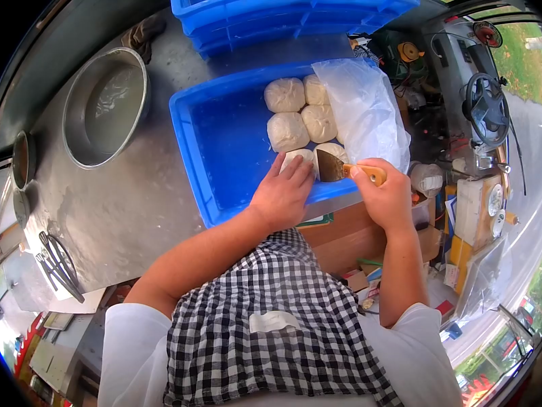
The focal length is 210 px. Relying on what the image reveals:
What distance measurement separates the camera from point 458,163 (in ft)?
2.787

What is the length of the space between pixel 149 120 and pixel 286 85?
324mm

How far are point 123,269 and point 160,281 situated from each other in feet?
1.362

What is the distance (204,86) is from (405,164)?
0.426 metres

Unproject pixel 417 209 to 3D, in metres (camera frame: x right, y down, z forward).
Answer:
(1.122, 0.035, 1.321)

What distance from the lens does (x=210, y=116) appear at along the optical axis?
0.416 m

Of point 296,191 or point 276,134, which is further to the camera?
point 276,134

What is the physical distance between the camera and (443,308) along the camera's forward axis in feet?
3.812

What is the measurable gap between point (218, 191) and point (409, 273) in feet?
1.374

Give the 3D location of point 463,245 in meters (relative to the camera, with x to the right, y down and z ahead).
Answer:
(1.294, 0.267, 0.940)

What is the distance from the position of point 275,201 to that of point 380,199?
0.584ft

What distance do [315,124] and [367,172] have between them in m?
0.178

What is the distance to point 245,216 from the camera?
349mm

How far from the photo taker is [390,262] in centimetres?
28.8

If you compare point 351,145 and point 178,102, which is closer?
point 178,102

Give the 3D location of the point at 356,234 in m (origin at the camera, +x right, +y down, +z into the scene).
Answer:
(0.632, 0.226, 1.447)

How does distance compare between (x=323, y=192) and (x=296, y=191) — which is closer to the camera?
(x=296, y=191)

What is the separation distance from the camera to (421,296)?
10.49 inches

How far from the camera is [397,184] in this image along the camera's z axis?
26.3 centimetres

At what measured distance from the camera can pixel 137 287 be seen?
236mm

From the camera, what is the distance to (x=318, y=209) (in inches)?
26.52
